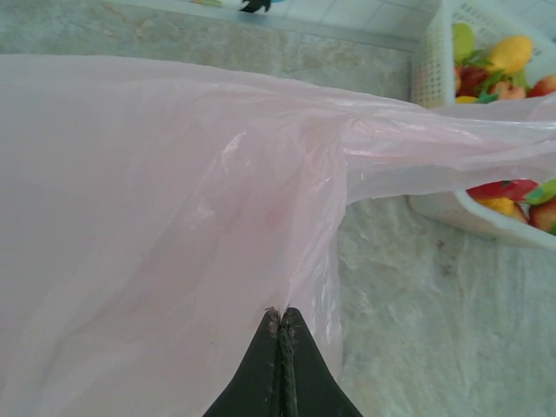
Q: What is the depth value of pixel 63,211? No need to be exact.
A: 28 centimeters
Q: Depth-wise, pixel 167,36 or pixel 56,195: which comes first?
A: pixel 56,195
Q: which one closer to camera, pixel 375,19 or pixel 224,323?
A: pixel 224,323
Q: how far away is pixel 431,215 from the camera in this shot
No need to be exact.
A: 44 centimeters
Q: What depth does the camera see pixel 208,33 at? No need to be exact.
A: 40 centimeters
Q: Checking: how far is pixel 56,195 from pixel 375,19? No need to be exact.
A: 51 centimeters
